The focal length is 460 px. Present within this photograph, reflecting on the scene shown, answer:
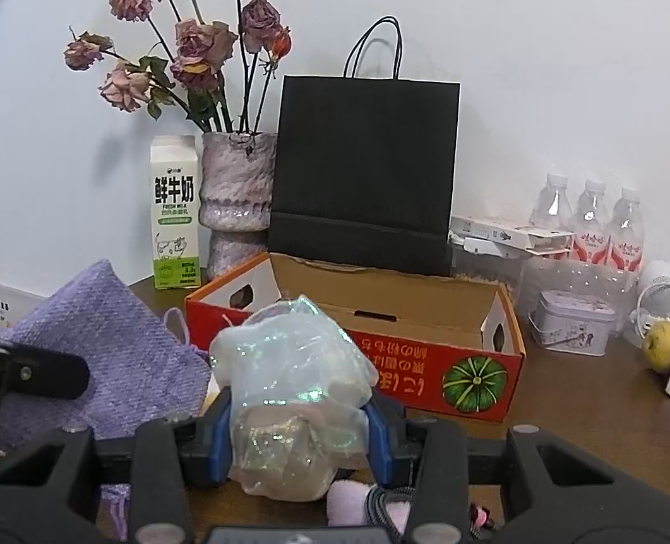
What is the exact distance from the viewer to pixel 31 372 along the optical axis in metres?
0.141

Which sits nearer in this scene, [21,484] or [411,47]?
[21,484]

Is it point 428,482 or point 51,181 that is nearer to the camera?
point 428,482

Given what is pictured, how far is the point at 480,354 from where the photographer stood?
390mm

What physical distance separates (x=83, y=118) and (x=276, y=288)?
23.56 inches

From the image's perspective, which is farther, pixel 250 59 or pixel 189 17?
pixel 189 17

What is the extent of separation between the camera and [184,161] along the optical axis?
2.138 ft

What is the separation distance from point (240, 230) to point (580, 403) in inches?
19.99

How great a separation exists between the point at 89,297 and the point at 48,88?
38.25 inches

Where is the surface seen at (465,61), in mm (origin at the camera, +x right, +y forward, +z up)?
(203, 648, 321)

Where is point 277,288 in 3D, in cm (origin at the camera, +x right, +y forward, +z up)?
(-8.2, 67.0, -2.3)

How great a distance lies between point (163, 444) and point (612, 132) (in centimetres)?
74.0

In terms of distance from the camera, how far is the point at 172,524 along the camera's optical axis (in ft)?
0.184

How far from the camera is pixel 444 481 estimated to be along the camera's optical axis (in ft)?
0.233

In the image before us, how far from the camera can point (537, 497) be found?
63mm

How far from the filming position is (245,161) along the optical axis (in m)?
0.655

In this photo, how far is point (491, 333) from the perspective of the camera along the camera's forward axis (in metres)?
0.552

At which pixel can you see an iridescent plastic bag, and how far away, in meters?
[293,388], 0.118 meters
